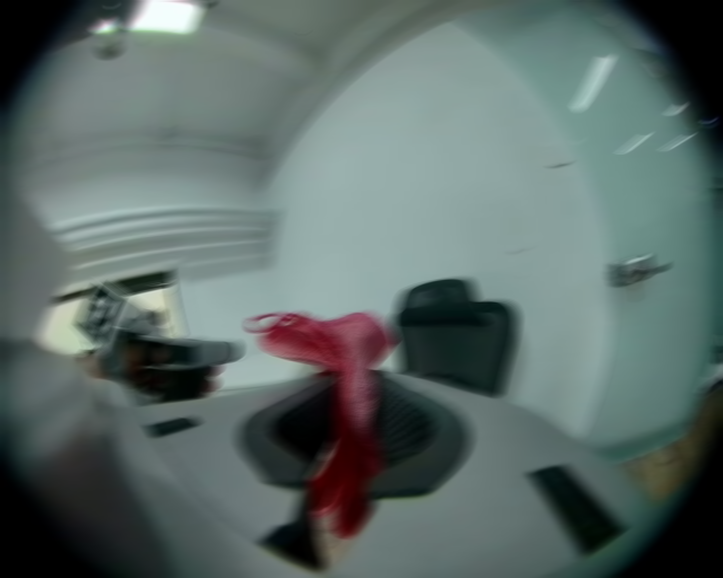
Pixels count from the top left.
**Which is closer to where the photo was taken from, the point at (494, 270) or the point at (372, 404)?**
the point at (372, 404)

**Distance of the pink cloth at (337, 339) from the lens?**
0.101 m

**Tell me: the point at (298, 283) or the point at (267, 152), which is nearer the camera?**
the point at (298, 283)

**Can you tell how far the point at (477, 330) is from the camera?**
0.540 m

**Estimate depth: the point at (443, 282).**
0.611 m

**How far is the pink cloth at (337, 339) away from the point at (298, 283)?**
1.484 m

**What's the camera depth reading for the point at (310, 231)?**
1.252 m

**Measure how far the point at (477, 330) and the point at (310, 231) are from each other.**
1.228 m

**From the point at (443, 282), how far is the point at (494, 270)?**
0.221 m

